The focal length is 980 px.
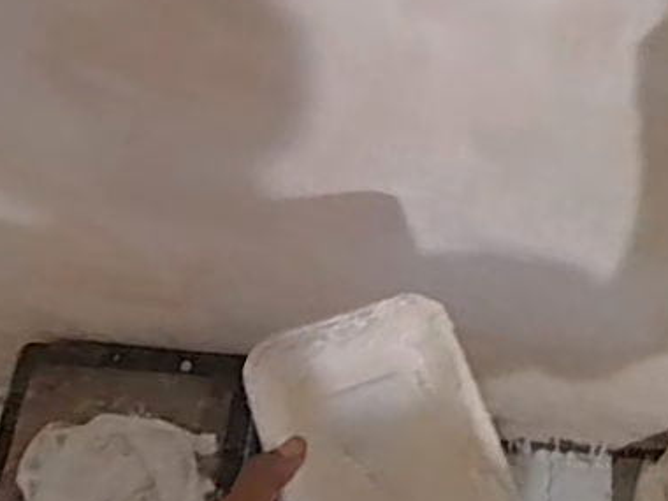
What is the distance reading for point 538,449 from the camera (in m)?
1.41

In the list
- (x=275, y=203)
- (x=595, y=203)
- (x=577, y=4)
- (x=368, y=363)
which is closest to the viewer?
(x=577, y=4)

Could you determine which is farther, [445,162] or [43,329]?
[43,329]

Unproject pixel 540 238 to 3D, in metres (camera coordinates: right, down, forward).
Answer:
(0.169, -0.010, 0.781)

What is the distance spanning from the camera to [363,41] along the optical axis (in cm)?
58.0

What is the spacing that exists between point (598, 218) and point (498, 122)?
149mm

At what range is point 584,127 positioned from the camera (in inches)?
24.20

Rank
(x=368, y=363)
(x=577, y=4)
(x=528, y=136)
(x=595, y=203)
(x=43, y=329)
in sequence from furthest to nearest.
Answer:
1. (x=43, y=329)
2. (x=595, y=203)
3. (x=528, y=136)
4. (x=368, y=363)
5. (x=577, y=4)

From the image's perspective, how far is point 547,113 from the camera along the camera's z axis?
0.61 meters

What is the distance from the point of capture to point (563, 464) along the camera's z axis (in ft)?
4.62

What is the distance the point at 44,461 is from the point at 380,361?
563 mm

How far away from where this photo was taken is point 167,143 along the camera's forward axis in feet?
2.46

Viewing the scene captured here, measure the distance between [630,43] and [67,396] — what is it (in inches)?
32.38

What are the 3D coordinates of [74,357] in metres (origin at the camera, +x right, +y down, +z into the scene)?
(-0.291, 0.122, 1.183)

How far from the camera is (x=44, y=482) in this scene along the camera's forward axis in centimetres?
101.8

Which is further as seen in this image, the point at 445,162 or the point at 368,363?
the point at 445,162

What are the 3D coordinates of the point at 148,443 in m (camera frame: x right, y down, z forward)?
(-0.184, 0.196, 1.045)

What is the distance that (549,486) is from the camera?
1.41 m

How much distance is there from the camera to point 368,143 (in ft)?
2.27

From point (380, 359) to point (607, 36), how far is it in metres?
0.23

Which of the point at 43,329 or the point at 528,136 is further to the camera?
the point at 43,329

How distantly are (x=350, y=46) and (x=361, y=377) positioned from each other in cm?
19.7

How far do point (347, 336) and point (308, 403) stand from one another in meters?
0.04
